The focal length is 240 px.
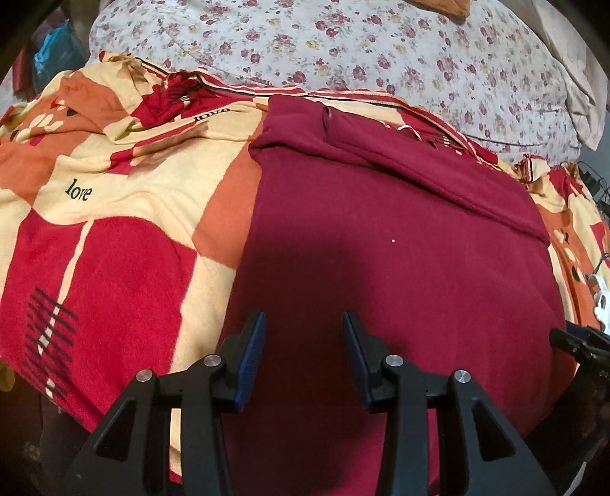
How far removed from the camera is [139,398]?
5.0 centimetres

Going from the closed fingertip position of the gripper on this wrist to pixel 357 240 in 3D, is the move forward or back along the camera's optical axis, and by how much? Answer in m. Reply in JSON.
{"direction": "forward", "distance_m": 0.023}

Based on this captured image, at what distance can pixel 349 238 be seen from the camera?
153 millimetres

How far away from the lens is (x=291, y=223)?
0.508 ft

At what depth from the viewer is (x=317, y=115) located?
0.220 metres

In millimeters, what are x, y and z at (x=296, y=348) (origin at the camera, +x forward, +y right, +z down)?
(115, -5, 48)

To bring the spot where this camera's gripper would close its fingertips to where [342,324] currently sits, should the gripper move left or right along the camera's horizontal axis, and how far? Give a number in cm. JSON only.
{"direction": "right", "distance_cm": 2.1}

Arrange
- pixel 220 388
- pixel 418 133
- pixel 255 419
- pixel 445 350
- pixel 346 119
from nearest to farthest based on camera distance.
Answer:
pixel 220 388, pixel 255 419, pixel 445 350, pixel 346 119, pixel 418 133

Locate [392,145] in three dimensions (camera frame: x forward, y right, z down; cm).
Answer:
(21.5, 9.2, -11.6)

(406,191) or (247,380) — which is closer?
(247,380)

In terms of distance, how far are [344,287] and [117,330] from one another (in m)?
0.144

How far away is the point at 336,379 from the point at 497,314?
13.6 centimetres

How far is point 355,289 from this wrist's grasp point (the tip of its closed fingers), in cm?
3.3

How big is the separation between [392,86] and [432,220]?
1.115 feet

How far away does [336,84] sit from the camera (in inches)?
13.50

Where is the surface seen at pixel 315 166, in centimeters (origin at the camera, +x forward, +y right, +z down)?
(19.0, 0.9, -7.7)

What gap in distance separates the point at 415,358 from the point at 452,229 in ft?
0.388

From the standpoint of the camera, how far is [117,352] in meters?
0.098

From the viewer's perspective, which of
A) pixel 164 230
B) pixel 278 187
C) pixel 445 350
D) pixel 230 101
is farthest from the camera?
pixel 230 101

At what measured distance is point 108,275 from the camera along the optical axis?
0.389 feet

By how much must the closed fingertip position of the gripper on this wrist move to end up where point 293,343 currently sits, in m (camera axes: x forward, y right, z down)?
(-0.014, -0.006, 0.011)

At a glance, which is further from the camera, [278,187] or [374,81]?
[374,81]

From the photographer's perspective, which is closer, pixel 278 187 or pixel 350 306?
pixel 350 306

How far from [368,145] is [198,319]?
0.646 ft

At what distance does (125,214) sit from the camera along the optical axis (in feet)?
0.451

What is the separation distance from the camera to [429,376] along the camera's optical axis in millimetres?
69

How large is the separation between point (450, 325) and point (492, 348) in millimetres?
45
